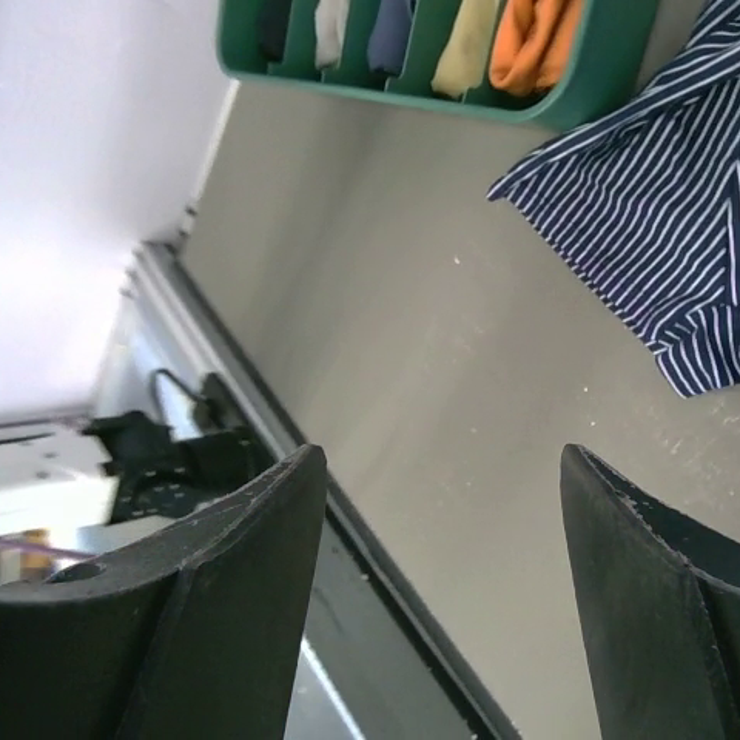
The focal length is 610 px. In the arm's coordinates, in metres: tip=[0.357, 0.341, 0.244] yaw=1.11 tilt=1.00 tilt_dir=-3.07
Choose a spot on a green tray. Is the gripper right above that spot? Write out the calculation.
Green tray: at (597, 85)
Where the gripper would land: (696, 395)
Gap right in the image ≈ -0.040 m
Gap up in the image ≈ 0.155 m
Image right, in the arm's axes = (cos(yaw), sin(yaw)) = (cos(1.11), sin(1.11)) = (0.445, 0.896)
Image up, in the arm's axes = (-sin(yaw), cos(yaw)) = (-0.896, 0.445)
Move = gap right × image right + gap up × image up = -0.040 × (0.445, 0.896) + 0.155 × (-0.896, 0.445) = (-0.157, 0.033) m
Goal = tip + move = (0.357, 0.341) + (-0.157, 0.033) = (0.200, 0.374) m
Distance to move = √((-0.157)² + 0.033²) = 0.160 m
Lined up (within 0.02 m)? 0.160 ≥ 0.02, so no
